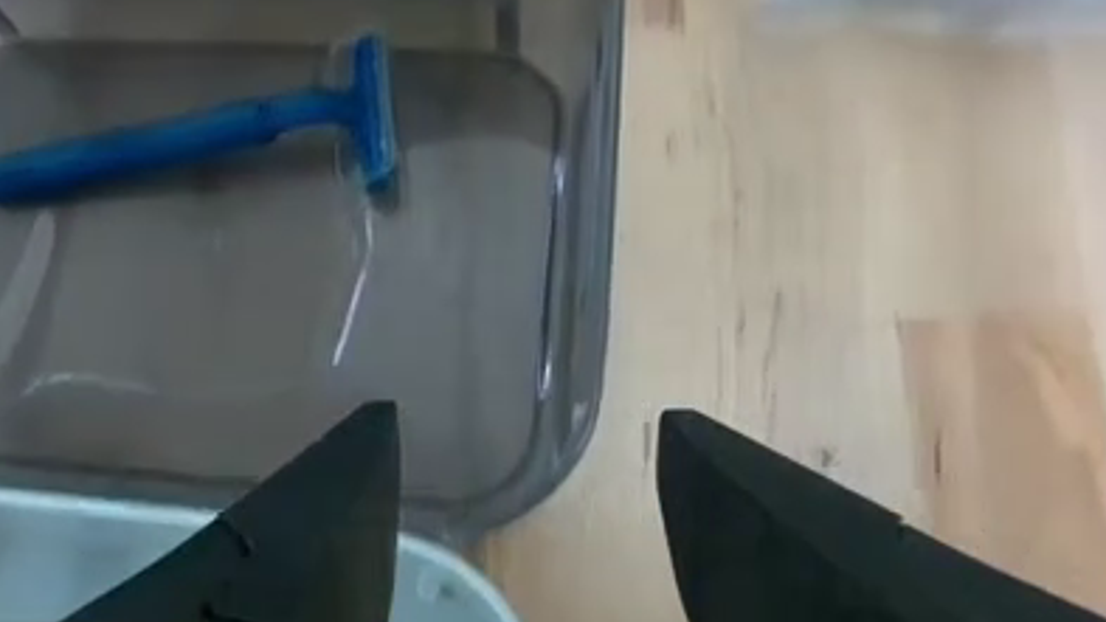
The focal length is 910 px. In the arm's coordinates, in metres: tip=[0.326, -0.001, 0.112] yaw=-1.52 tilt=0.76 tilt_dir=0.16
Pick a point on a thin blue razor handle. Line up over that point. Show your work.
Thin blue razor handle: pixel (54, 173)
Spot straight below the gripper: (540, 551)
Offset right in the image ≈ -0.122 m
Offset up in the image ≈ 0.094 m
Image right, in the arm's axes = (cos(yaw), sin(yaw)) = (cos(-1.52), sin(-1.52)) = (0.051, -0.999)
Image up, in the arm's axes = (-sin(yaw), cos(yaw)) = (0.999, 0.051)
Move = offset right × image right + offset up × image up = -0.122 × (0.051, -0.999) + 0.094 × (0.999, 0.051) = (0.088, 0.127) m
Target = tip + move = (0.326, -0.001) + (0.088, 0.127) = (0.414, 0.126) m
Length of the move = √(0.088² + 0.127²) = 0.155 m
Lined up before the move (within 0.02 m)? 0.155 ≥ 0.02, so no
